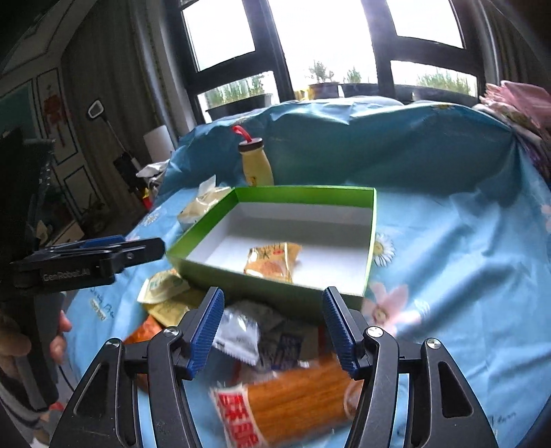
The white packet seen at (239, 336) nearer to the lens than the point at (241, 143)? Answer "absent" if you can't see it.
yep
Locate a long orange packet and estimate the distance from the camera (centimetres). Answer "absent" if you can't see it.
(293, 400), 14.2 centimetres
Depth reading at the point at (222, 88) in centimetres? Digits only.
116.4
